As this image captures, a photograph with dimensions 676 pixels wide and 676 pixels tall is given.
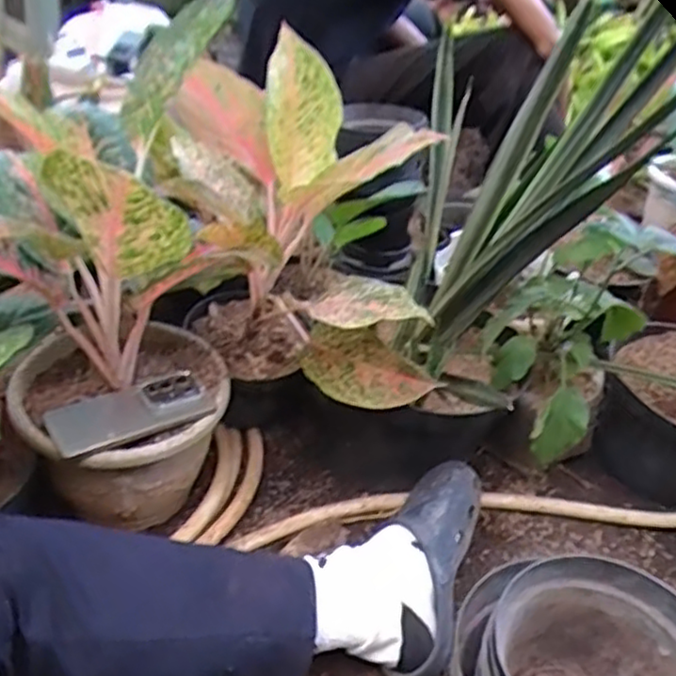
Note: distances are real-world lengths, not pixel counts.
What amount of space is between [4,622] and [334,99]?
592 millimetres

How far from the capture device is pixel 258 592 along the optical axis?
61.8cm

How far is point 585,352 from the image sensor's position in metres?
0.83

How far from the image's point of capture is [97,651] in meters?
0.53

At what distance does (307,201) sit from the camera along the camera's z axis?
76.7 centimetres

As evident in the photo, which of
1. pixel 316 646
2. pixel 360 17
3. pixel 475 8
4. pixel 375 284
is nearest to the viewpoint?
pixel 316 646

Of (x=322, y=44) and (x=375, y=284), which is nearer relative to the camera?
(x=375, y=284)

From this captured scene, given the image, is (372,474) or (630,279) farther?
(630,279)

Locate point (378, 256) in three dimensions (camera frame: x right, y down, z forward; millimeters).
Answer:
(66, -134, 1114)

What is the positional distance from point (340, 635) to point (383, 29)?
3.592 ft

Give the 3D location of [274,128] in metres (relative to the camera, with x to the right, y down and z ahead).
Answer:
(-0.069, -0.226, 0.733)

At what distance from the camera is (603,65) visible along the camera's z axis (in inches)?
73.09

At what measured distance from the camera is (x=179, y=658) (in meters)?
0.56

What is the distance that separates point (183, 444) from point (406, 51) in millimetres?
1031

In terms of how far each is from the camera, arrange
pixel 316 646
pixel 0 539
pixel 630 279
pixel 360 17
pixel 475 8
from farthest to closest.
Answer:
pixel 475 8 > pixel 360 17 > pixel 630 279 > pixel 316 646 > pixel 0 539

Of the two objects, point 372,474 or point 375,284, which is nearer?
point 375,284

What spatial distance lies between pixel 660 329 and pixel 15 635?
35.99 inches

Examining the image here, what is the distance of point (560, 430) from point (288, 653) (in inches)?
16.01

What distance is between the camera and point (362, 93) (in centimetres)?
137.4

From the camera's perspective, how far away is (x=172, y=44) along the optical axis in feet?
2.09

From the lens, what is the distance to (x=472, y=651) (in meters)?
0.59

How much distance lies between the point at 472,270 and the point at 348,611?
0.39m

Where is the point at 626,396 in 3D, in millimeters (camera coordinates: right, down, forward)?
(383, 78, 900)
